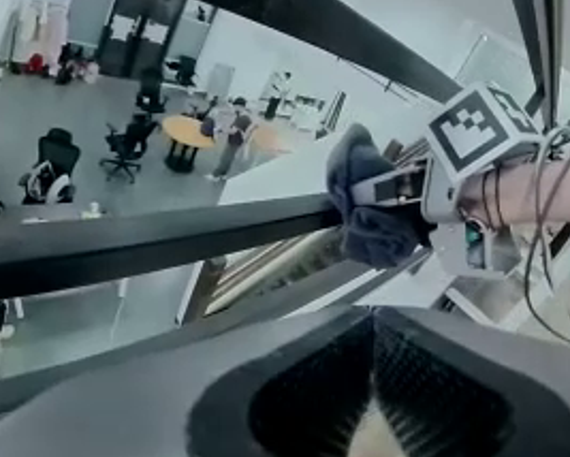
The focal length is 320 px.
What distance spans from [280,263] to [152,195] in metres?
2.663

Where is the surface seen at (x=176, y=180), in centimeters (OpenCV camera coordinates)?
(-196.2, -80.1, 583.7)

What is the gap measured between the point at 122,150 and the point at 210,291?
116.03 inches

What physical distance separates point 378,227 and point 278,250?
3.574 m

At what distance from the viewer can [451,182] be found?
0.235m

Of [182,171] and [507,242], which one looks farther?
[182,171]

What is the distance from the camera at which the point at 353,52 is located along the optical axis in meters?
0.196

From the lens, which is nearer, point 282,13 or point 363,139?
point 282,13

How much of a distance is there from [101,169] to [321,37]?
231.02 inches

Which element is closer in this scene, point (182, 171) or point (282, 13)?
point (282, 13)

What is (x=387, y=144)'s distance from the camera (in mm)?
3938

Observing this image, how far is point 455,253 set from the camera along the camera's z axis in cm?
26.7

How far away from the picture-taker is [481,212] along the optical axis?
0.815 feet

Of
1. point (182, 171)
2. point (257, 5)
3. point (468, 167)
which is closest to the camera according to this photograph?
point (257, 5)

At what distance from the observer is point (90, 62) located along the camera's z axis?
664.4cm

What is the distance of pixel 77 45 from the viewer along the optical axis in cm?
636.2

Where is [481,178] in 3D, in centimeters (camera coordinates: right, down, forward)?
(16.7, -3.7, 24.1)

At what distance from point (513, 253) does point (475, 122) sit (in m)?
0.138

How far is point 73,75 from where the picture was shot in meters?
6.421

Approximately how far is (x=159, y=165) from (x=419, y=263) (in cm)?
554.9

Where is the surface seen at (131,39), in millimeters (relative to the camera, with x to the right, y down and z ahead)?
(-3983, -4298, 6925)

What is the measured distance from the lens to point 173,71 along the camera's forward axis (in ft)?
26.133

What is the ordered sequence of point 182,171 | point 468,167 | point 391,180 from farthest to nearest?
1. point 182,171
2. point 391,180
3. point 468,167
